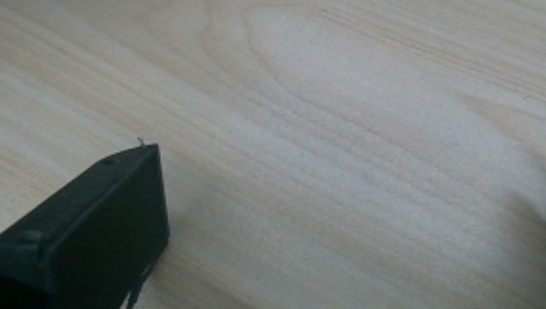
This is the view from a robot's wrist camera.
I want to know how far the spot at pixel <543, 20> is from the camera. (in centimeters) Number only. 12
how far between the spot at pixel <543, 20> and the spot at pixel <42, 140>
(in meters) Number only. 0.15
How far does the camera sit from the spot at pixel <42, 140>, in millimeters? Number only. 119
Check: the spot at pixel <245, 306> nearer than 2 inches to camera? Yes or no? No
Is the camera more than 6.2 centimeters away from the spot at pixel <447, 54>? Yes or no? Yes
